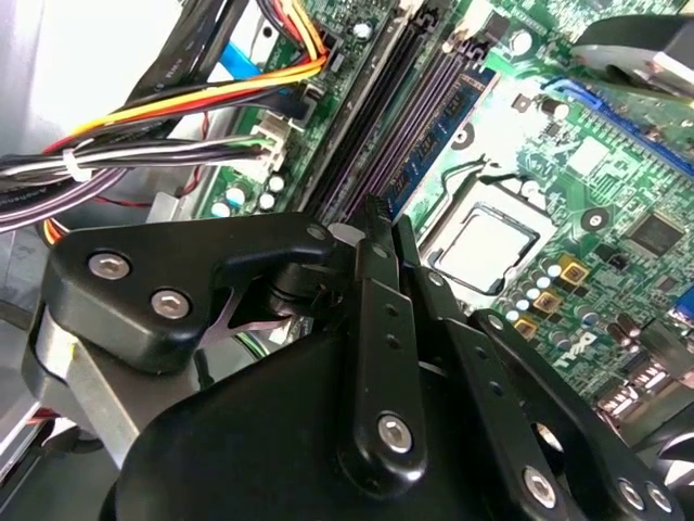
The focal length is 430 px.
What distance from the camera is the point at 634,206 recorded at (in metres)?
0.189

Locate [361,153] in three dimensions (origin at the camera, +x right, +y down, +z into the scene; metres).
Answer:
(0.006, -0.042, 0.174)

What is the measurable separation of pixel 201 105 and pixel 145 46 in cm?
7.8

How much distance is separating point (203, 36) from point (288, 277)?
66 mm

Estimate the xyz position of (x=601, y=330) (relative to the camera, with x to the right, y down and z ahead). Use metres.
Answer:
(0.133, 0.038, 0.222)

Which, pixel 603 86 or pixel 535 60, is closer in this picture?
pixel 603 86

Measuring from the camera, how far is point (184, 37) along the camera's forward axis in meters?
0.107

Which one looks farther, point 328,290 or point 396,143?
point 396,143

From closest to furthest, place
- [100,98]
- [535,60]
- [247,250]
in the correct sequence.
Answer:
1. [247,250]
2. [535,60]
3. [100,98]

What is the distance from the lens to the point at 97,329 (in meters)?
0.070

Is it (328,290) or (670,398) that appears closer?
(328,290)

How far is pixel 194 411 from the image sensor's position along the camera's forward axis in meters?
0.063

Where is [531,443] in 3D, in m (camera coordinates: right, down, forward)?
(0.034, 0.034, 0.077)

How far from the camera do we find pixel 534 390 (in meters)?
0.108

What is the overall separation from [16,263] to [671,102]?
0.227 metres

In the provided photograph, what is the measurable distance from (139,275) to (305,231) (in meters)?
0.049

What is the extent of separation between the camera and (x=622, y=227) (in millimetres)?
194

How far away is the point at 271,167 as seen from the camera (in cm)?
16.1

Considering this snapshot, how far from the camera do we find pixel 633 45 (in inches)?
4.24

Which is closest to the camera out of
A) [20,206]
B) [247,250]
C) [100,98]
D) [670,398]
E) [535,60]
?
[247,250]

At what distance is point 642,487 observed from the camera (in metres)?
0.084

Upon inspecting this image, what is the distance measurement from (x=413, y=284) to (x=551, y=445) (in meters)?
0.054

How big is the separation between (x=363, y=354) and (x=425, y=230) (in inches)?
4.80
